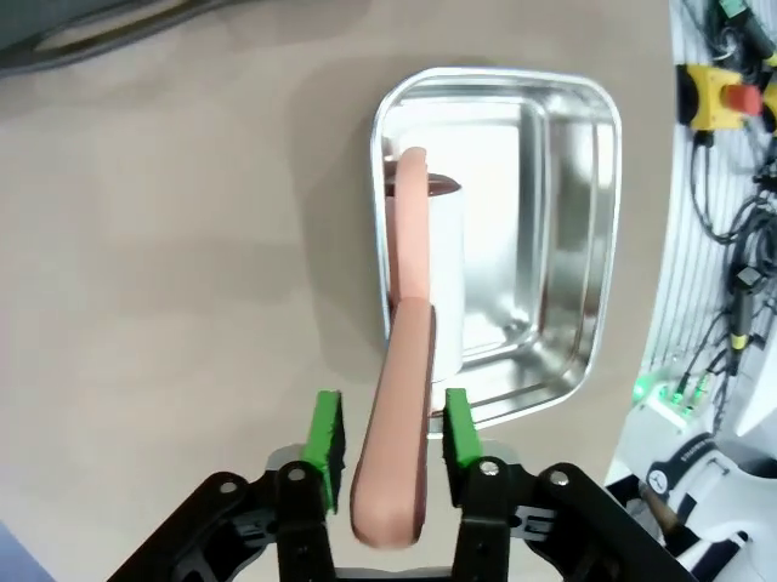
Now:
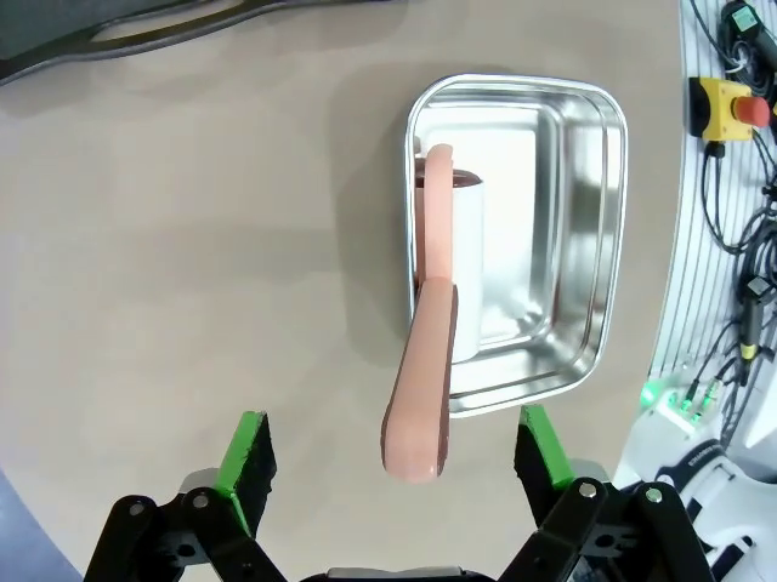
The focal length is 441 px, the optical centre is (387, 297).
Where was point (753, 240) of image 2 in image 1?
[743, 230]
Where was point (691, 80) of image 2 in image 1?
[678, 68]
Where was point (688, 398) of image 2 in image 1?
[679, 391]
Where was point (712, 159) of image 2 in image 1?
[700, 148]
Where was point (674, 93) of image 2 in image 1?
[665, 84]
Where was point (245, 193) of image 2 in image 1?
[203, 207]
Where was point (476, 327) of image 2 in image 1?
[458, 343]
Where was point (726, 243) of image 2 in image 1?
[716, 233]
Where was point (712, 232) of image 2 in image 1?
[701, 222]
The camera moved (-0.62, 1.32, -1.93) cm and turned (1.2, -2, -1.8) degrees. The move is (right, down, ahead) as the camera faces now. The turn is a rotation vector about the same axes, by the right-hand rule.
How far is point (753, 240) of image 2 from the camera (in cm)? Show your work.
Same point in image 1: (743, 230)
Lens distortion: too large to triangulate
Depth ≈ 53.6 cm
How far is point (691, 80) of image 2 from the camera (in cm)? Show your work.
Same point in image 1: (678, 68)
Lens distortion: too large to triangulate
Depth ≈ 41.3 cm
